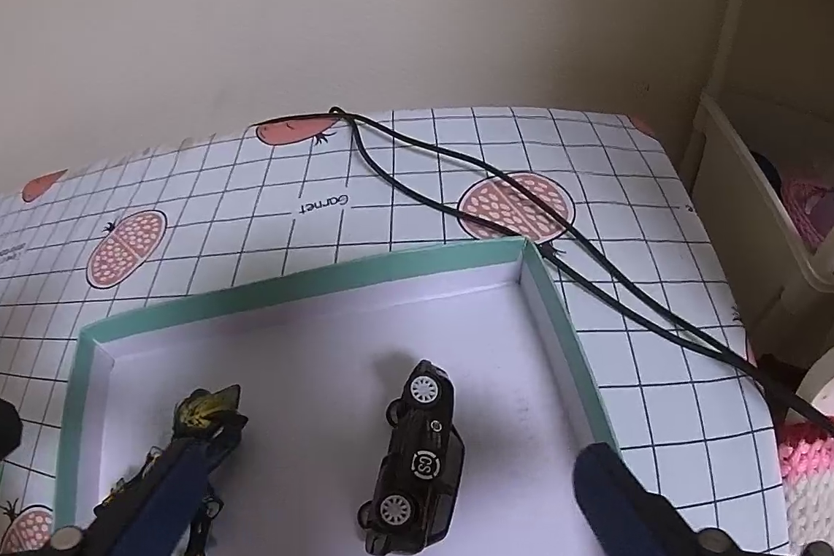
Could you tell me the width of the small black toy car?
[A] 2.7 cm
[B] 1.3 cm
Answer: A
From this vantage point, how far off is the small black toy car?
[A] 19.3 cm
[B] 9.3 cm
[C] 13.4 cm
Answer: C
